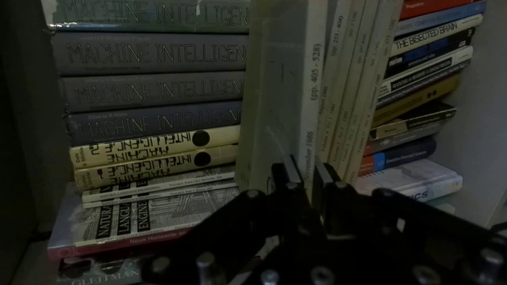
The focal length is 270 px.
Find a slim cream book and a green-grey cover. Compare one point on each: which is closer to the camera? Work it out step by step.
Slim cream book: pixel (103, 175), depth ≈ 33.4 cm
Green-grey cover: pixel (169, 16), depth ≈ 29.0 cm
Depths: 29.0 < 33.4
Closer: green-grey cover
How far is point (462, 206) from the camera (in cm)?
51.9
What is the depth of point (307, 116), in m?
0.148
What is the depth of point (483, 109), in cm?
48.0
